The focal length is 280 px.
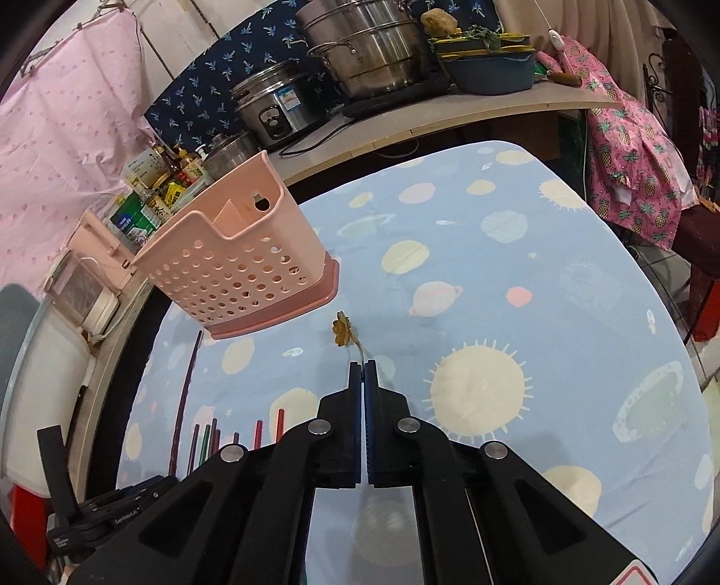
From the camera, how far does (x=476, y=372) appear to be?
16.8 cm

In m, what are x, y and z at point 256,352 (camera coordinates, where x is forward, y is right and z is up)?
(0.271, -0.109, -0.051)

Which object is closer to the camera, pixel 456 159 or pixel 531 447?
pixel 531 447

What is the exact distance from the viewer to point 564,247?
189mm

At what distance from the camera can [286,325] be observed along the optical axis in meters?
0.276

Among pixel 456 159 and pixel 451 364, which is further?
pixel 456 159

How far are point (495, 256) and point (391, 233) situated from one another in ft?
0.391

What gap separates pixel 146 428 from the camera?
0.279 m

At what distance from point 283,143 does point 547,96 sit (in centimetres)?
71.8

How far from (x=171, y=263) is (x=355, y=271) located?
18.7cm

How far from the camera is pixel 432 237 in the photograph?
264 mm

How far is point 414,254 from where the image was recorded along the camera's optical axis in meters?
0.260

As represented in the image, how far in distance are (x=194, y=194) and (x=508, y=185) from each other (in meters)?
0.792

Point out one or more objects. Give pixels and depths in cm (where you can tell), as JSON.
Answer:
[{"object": "gold flower-shaped spoon", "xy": [341, 330], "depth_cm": 23.5}, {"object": "blue basin", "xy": [490, 67]}, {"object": "counter", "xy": [450, 117], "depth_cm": 40.1}, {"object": "rice cooker", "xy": [269, 112], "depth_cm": 62.6}]

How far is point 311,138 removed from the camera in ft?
2.141

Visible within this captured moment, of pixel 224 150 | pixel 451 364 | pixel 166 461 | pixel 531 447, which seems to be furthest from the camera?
pixel 224 150

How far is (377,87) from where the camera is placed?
527 mm

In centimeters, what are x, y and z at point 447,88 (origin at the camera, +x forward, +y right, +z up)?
(50.9, 21.0, 52.1)
